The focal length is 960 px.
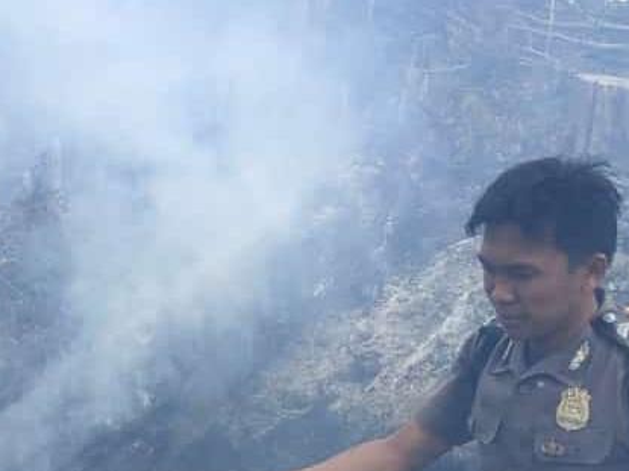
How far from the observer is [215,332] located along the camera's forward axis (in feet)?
27.4

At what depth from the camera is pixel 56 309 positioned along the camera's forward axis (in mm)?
8334

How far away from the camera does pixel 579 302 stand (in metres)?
2.48

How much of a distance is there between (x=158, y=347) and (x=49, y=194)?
2.53 m

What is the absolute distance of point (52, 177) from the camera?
443 inches

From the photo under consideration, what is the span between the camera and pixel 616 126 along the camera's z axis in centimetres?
1388

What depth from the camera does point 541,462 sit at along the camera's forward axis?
2454mm

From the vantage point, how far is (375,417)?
755 centimetres

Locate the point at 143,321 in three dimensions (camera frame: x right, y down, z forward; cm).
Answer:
(-147, 74, 805)

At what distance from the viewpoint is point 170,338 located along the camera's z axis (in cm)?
791

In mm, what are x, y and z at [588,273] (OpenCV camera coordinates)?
(663, 98, 2485)

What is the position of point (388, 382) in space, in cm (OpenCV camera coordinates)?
(59, 122, 801)

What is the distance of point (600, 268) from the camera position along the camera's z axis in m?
2.51
